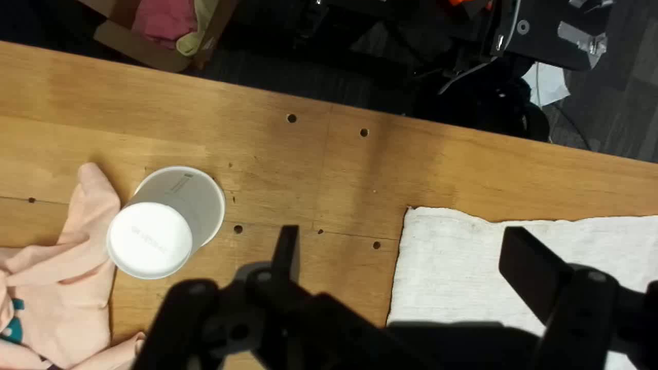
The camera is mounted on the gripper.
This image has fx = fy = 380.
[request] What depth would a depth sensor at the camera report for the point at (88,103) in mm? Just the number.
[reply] 374
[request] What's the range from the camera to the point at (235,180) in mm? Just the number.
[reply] 411
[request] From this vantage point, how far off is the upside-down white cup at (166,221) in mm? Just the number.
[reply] 289
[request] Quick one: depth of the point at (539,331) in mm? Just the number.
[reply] 506
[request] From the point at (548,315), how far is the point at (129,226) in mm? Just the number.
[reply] 274
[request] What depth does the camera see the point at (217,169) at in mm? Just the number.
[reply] 406
